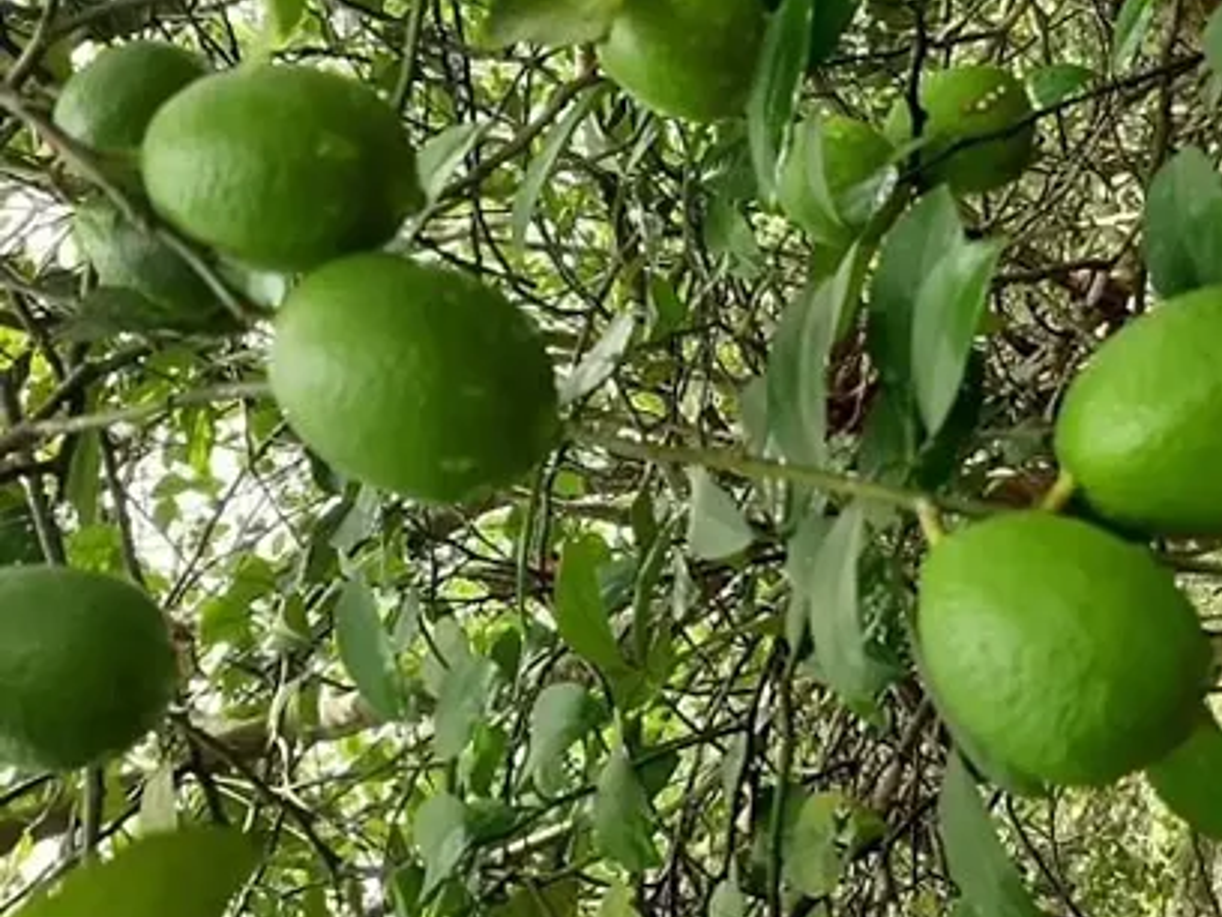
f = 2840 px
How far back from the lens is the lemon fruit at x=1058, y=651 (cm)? roughly 47.7 centimetres
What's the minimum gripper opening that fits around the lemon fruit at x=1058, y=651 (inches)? roughly 1.8 inches
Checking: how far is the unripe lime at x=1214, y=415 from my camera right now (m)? roughly 0.495 metres
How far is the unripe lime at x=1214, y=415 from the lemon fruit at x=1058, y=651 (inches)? roughly 2.1 inches
